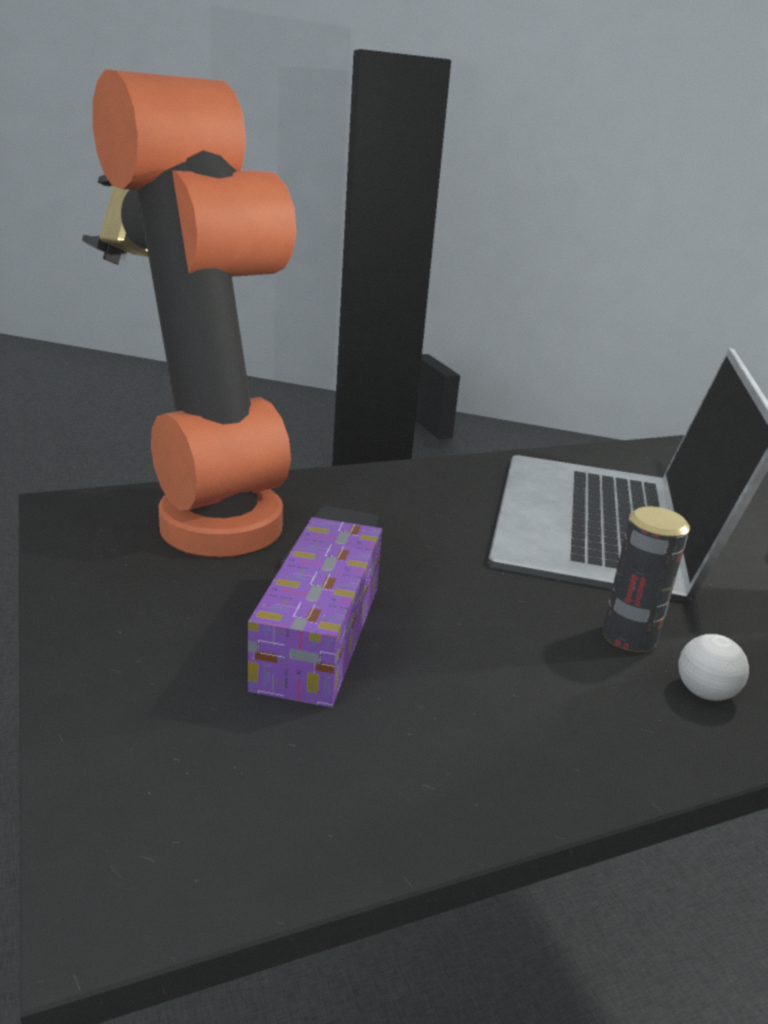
Prompt: how about the laptop located at (596, 503), is it farther than 80 in from the camera
[a] No [b] Yes
Response: [a]

Prompt: how about the box located at (314, 613), is it farther than 20 in from the camera
[a] Yes [b] No
Response: [a]

Prompt: how about the can located at (644, 578), is it farther than 70 in from the camera
[a] Yes [b] No
Response: [b]

Prompt: how about the ball located at (713, 667), is it farther than 60 in from the camera
[a] Yes [b] No
Response: [b]

Prompt: how about the spot at (595, 480), is it farther than 90 in from the camera
[a] No [b] Yes
Response: [a]

Prompt: how about the spot at (606, 449), is it farther than 80 in from the camera
[a] No [b] Yes
Response: [a]

